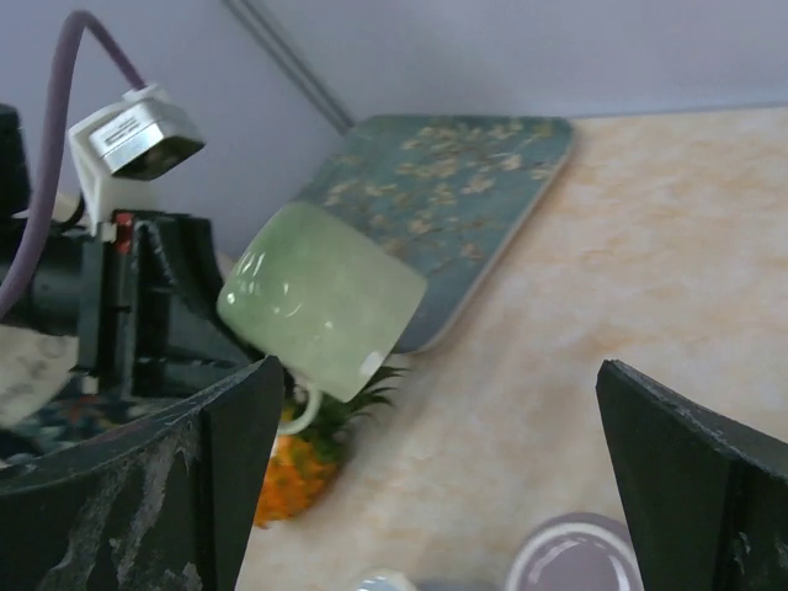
In a re-render with exponential distance fog, which would show weaker contrast, the pineapple or the mug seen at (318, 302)?
the pineapple
Measuring the pineapple's sideways offset from the gripper along the camera's right-to-left axis, is it positive or negative?
positive
